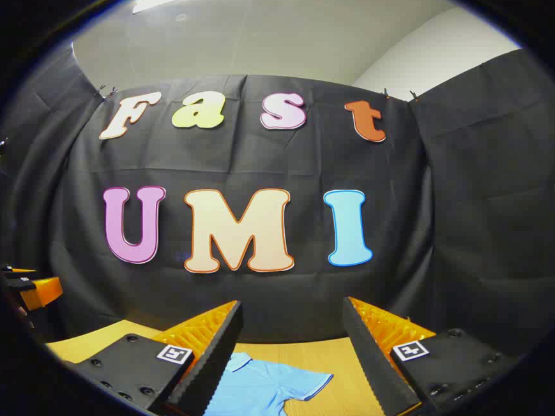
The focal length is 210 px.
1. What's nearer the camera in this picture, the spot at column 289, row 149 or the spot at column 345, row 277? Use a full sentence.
Between the spot at column 289, row 149 and the spot at column 345, row 277, the one closer to the camera is the spot at column 345, row 277.
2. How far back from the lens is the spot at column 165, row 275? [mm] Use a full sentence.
The range from the camera to the spot at column 165, row 275 is 580 mm.
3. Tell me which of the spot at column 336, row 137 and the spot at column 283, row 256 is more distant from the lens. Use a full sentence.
Comparing how far the spot at column 336, row 137 and the spot at column 283, row 256 are from the camera, the farther is the spot at column 336, row 137.
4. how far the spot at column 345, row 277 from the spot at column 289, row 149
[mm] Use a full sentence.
The spot at column 345, row 277 and the spot at column 289, row 149 sit about 585 mm from each other.
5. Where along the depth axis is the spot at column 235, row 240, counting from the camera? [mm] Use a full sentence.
The distance between the lens and the spot at column 235, row 240 is 630 mm.
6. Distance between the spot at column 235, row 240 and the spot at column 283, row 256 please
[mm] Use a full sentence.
The segment joining the spot at column 235, row 240 and the spot at column 283, row 256 has a length of 166 mm.
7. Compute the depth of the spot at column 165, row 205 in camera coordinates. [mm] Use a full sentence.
In this image, the depth of the spot at column 165, row 205 is roughly 630 mm.
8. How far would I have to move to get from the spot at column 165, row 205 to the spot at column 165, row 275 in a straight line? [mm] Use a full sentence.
The distance from the spot at column 165, row 205 to the spot at column 165, row 275 is 268 mm.
